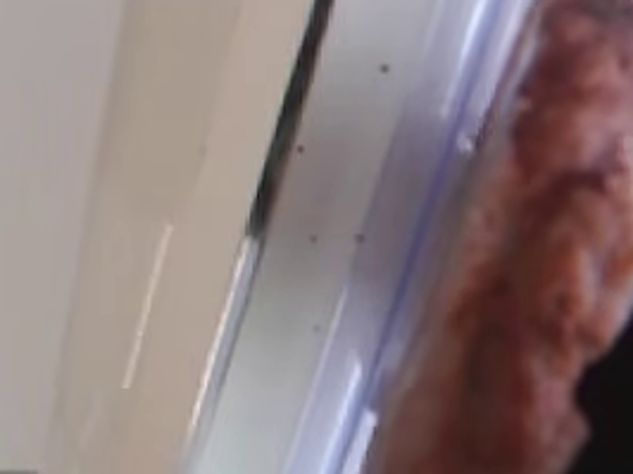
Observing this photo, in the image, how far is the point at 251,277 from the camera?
7.29 inches

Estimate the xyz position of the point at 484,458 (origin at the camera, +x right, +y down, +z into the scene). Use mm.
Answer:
(14, 18, 93)

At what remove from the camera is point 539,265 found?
92mm

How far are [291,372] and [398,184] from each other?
0.04 metres

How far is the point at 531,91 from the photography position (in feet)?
0.32

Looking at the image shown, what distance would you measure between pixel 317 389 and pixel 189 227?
36 millimetres

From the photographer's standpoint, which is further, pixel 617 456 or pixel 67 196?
pixel 67 196

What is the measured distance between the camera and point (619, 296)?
0.09m

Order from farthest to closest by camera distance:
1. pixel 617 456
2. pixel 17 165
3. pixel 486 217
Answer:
pixel 17 165 > pixel 617 456 > pixel 486 217

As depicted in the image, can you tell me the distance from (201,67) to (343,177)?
0.03 metres

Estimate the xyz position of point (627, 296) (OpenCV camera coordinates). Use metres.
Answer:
(0.025, 0.005, 0.093)

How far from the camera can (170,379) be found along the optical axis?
0.19 metres

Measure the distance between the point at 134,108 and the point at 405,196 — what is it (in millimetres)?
44

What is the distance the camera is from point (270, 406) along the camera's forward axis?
7.64 inches

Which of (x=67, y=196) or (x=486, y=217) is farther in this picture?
(x=67, y=196)

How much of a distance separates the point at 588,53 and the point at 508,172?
0.01 metres

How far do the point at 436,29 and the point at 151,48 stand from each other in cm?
4.2

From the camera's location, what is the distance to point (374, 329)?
19.0cm

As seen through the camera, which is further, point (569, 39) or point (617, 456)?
point (617, 456)

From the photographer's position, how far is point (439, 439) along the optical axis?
95mm

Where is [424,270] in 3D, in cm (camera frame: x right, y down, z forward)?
(1.7, 0.5, 18.7)

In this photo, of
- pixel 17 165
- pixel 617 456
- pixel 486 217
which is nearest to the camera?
pixel 486 217

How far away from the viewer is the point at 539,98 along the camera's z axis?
9.7 cm
